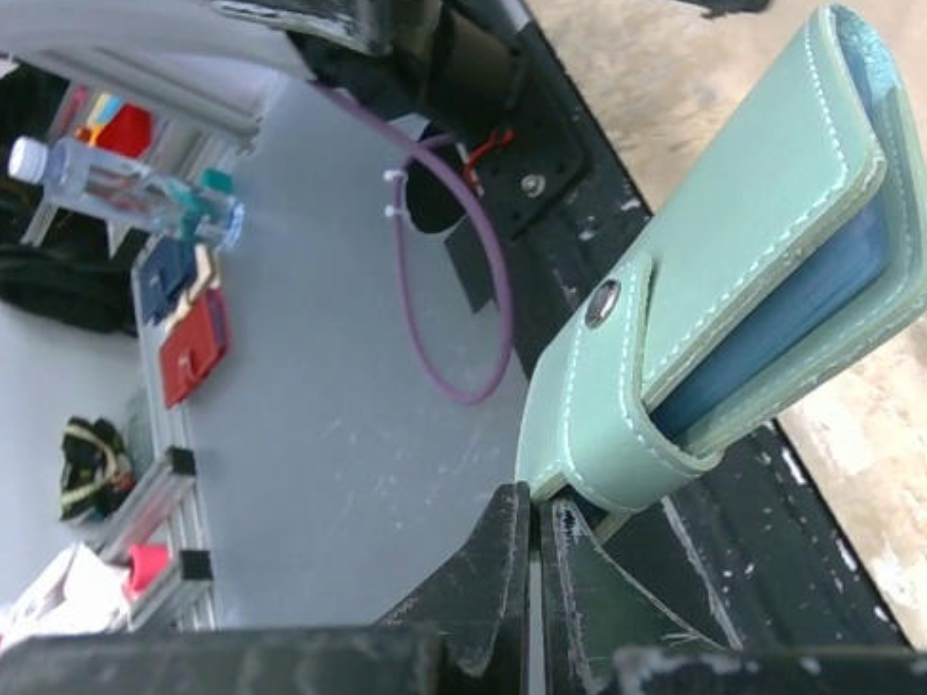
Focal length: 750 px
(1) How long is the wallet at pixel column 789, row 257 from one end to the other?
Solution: It measures roughly 72 millimetres.
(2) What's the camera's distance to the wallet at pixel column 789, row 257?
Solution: Approximately 91 millimetres.
